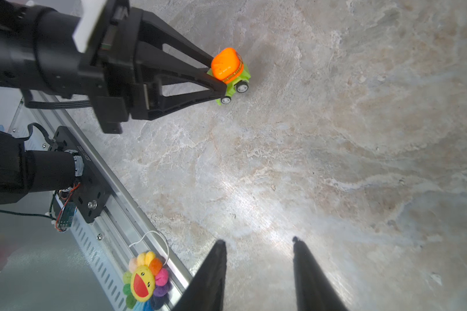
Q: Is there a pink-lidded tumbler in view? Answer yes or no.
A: No
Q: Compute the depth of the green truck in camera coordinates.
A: 181 millimetres
